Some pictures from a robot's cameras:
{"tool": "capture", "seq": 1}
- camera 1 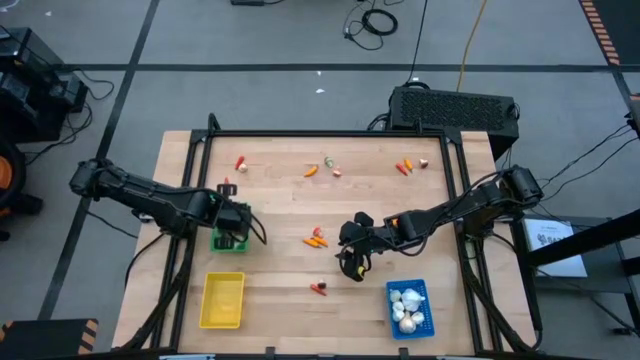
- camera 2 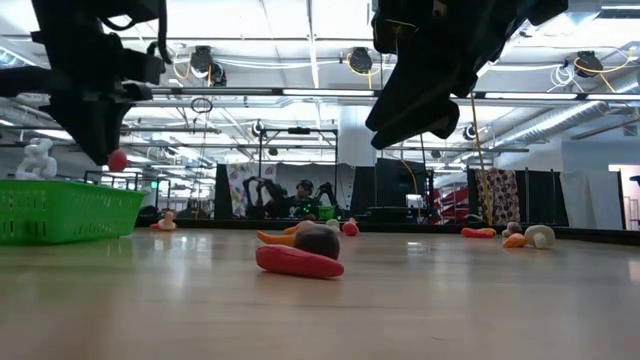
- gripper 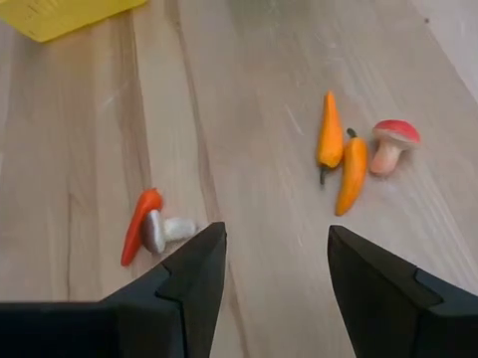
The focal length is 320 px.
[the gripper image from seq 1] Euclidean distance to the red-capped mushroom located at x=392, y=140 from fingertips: 123 millimetres
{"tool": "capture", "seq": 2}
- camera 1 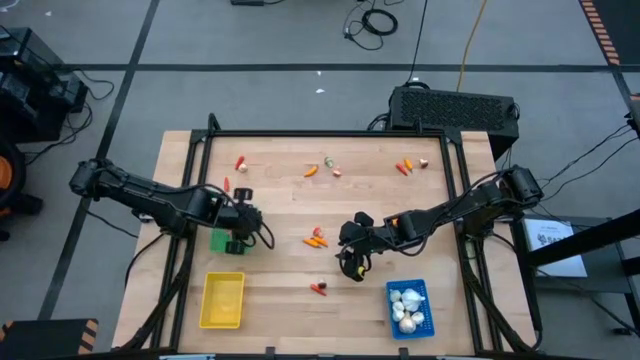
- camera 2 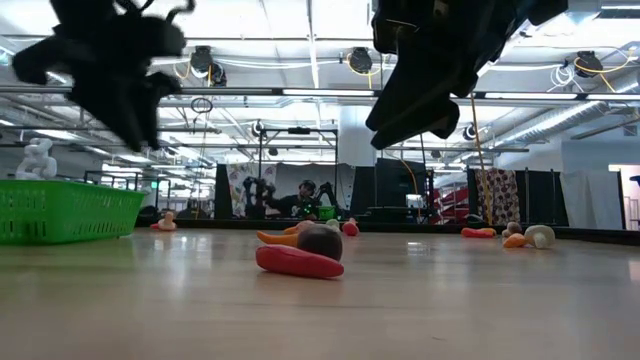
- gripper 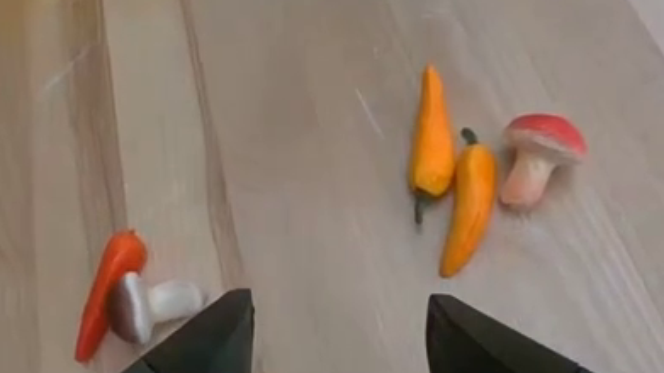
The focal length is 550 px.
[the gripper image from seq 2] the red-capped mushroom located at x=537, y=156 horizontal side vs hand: right
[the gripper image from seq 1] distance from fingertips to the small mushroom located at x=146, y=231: 139 millimetres
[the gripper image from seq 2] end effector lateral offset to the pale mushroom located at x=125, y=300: left: 78 millimetres
